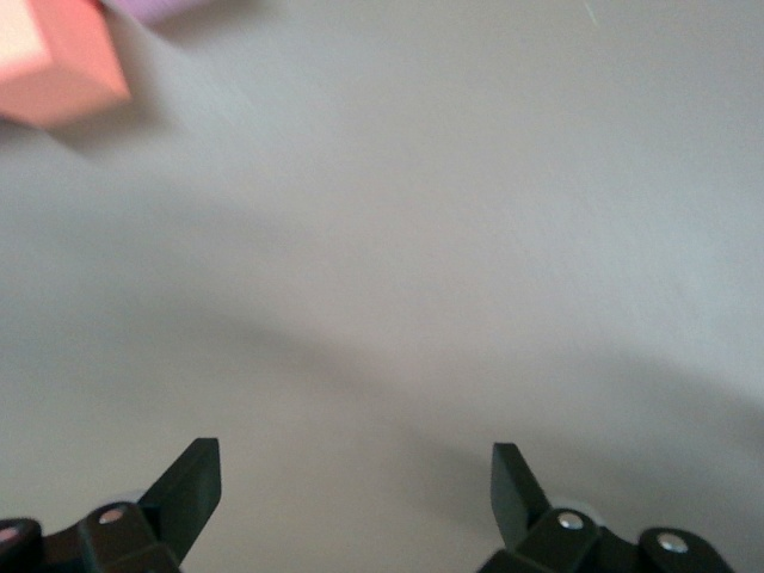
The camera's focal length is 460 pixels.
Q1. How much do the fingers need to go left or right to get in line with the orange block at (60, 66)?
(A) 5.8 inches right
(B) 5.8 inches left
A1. B

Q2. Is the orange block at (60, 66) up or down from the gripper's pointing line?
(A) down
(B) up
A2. B

